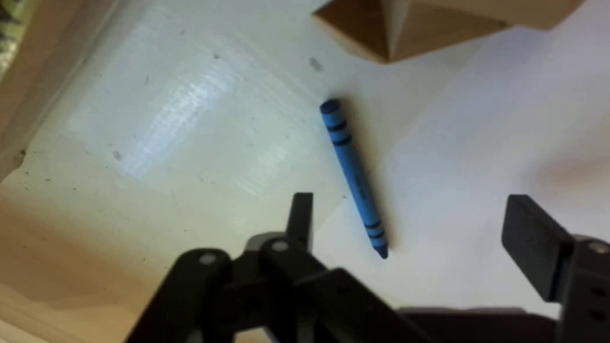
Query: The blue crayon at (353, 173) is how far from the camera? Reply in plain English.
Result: By my estimate, the blue crayon at (353, 173) is 16.8 centimeters from the camera.
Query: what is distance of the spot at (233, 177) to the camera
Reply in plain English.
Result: The photo places the spot at (233, 177) at a depth of 19.1 centimeters.
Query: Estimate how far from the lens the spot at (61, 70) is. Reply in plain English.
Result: From where the picture was taken, the spot at (61, 70) is about 13.7 centimeters away.
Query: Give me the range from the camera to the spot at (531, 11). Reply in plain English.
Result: From where the picture was taken, the spot at (531, 11) is about 9.2 centimeters away.
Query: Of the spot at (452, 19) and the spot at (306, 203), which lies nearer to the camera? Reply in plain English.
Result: For the spot at (452, 19) versus the spot at (306, 203), closer to the camera is the spot at (452, 19).
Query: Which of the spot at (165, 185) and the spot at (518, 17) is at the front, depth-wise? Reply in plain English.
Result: Looking at the spot at (165, 185) and the spot at (518, 17), what sits nearer the lens is the spot at (518, 17).
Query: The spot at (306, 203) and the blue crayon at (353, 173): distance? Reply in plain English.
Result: Between the spot at (306, 203) and the blue crayon at (353, 173), the distance is 2.9 centimeters.
